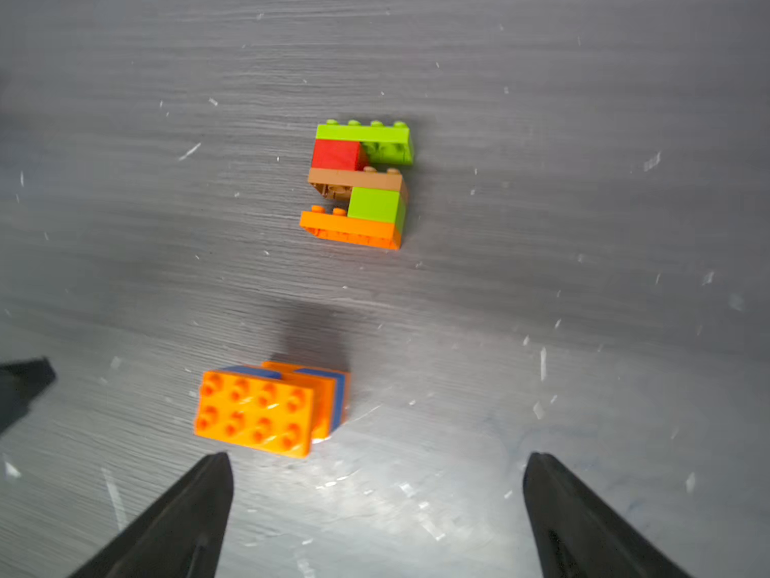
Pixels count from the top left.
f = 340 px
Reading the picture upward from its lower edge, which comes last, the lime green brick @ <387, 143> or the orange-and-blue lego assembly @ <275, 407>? the lime green brick
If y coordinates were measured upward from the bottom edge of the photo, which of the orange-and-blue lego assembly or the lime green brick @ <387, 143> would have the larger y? the lime green brick
